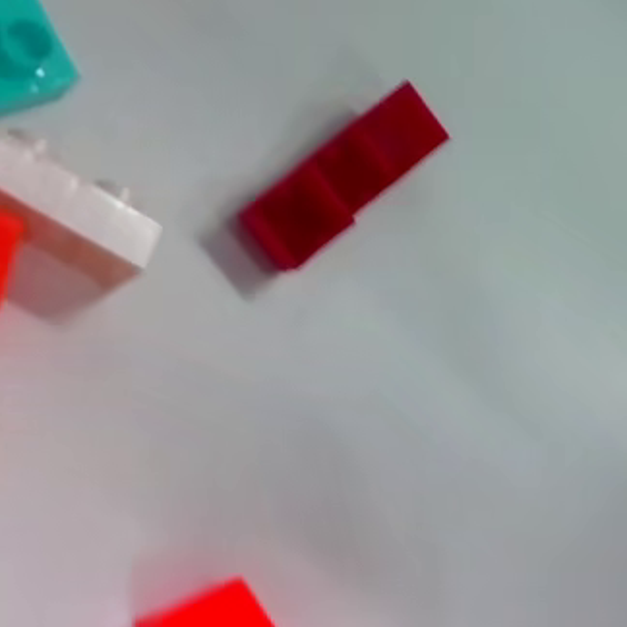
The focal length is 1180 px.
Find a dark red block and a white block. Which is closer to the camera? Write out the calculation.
Dark red block: at (343, 177), depth ≈ 23.5 cm
White block: at (60, 221), depth ≈ 19.0 cm
Compare the depths: 19.0 < 23.5
Closer: white block
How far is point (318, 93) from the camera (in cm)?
25.0
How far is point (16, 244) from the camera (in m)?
0.184
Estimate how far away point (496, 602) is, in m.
0.234
